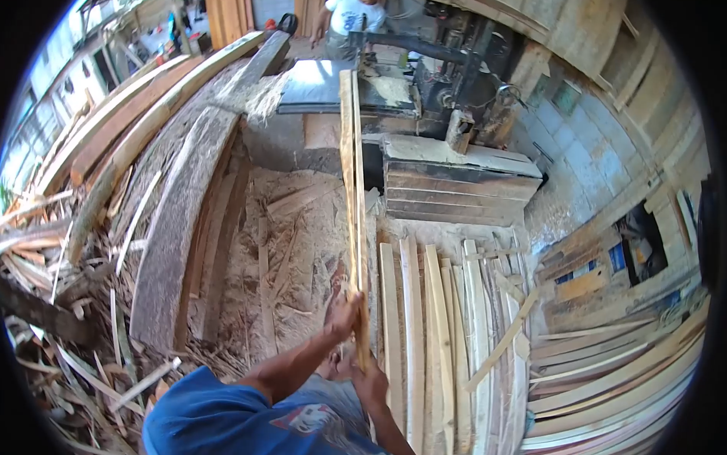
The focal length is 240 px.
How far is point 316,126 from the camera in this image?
142.4cm

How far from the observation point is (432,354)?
138.1cm

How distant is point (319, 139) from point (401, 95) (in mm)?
591

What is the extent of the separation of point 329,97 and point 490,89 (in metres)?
1.054

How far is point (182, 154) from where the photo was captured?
3.138 ft

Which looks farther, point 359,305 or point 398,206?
point 398,206

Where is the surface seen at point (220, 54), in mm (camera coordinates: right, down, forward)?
(-1370, -1705, 1523)

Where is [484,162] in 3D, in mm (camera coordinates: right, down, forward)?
(750, -404, 1291)

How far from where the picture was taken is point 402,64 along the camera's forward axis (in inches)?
56.31

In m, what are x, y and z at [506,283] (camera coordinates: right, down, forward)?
(1.114, 0.425, 1.555)

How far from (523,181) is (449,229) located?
0.736 metres

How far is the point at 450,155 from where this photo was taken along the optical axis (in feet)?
4.254

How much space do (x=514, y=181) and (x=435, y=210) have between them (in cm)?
64.0

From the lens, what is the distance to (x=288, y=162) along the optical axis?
1.629m

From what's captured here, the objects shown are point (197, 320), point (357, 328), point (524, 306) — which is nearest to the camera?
point (357, 328)

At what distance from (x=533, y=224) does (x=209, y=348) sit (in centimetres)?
261.8

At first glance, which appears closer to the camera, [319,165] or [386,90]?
[386,90]

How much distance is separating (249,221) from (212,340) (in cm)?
84.4

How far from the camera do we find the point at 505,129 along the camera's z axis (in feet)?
4.335

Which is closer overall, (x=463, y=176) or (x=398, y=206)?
(x=463, y=176)

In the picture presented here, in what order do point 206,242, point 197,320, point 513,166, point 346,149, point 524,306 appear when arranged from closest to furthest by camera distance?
point 346,149 → point 197,320 → point 206,242 → point 513,166 → point 524,306

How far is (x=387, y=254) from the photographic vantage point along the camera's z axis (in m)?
1.672

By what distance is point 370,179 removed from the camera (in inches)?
72.01
